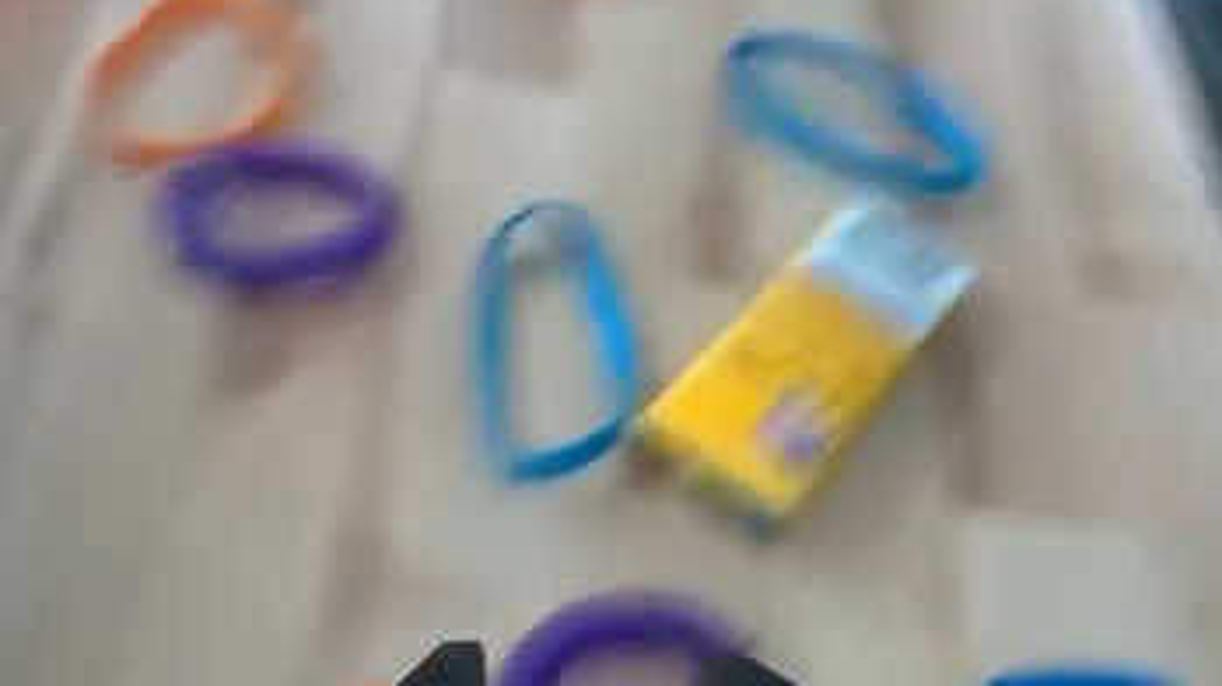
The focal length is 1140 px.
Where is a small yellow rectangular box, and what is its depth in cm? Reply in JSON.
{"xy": [800, 365], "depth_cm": 24.7}
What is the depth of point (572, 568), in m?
0.231
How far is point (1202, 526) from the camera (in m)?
0.252
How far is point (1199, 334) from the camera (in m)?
0.282
